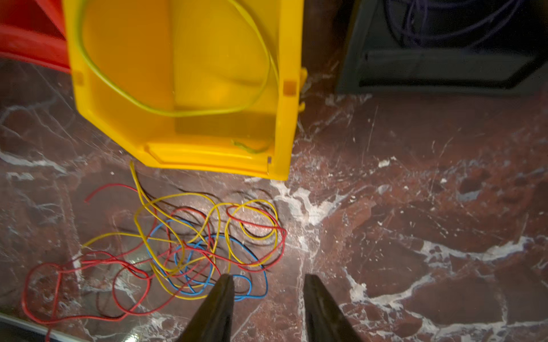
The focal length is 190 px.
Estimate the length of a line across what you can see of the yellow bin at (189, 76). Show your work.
Real size ~ 12.2 cm
Edges: (74, 89), (298, 89)
Size in pixels = 298 - 74 = 224 px
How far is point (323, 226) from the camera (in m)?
0.19
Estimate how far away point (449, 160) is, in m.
0.16
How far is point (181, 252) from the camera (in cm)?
21.6
